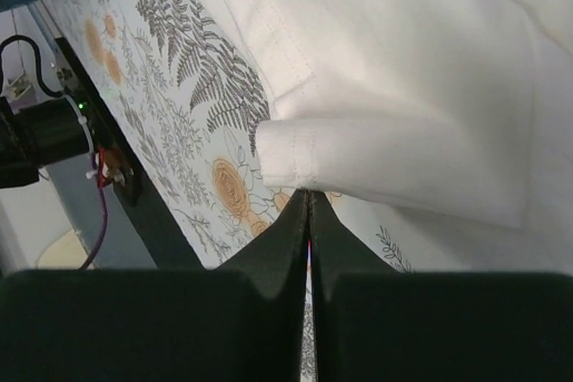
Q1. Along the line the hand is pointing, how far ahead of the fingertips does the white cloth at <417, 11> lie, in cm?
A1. About 1.5 cm

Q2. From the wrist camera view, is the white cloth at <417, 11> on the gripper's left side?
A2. No

